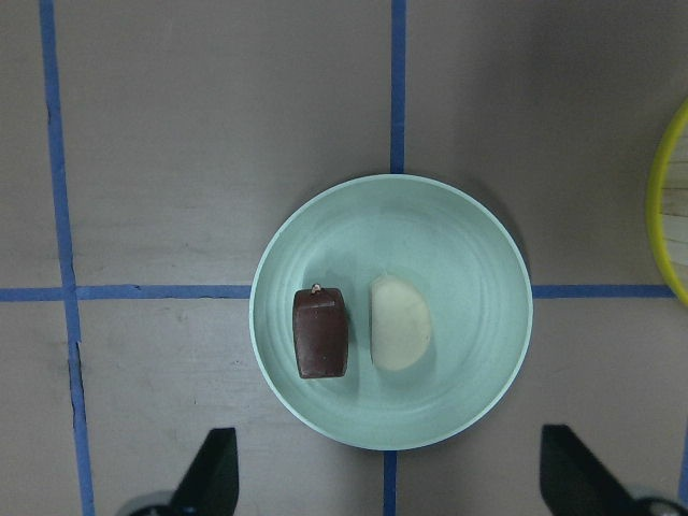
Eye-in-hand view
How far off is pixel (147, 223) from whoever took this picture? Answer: Approx. 36.0 cm.
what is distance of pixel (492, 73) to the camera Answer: Approx. 34.6 cm.
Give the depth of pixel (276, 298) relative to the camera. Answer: Approx. 36.3 cm.
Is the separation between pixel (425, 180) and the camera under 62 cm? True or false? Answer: True.
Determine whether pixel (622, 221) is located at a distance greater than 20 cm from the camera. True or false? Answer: True.
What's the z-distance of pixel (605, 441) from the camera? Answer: Approx. 39.4 cm.
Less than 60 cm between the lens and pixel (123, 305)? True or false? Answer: True.
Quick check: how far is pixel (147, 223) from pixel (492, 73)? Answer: Approx. 26.7 cm.
